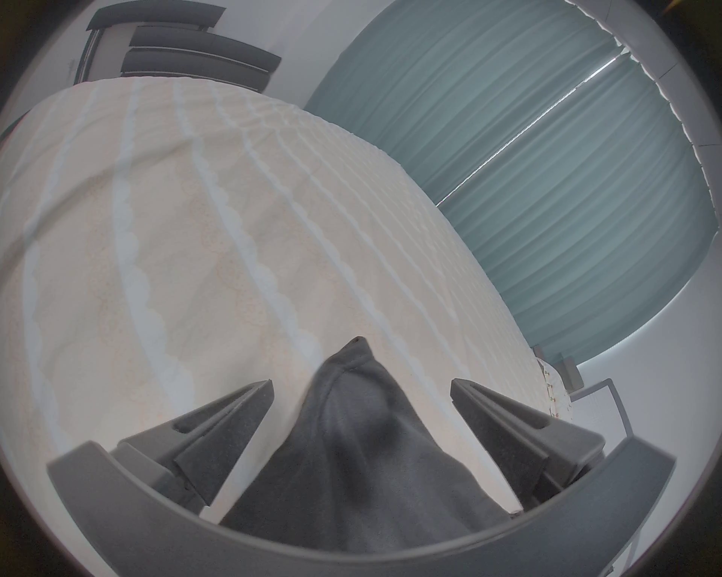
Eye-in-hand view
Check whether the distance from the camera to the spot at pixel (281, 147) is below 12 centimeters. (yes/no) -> no
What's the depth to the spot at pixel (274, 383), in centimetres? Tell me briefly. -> 9.8 centimeters, roughly.
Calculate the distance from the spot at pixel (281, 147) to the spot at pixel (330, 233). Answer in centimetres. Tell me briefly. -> It comes to 18.0 centimeters.
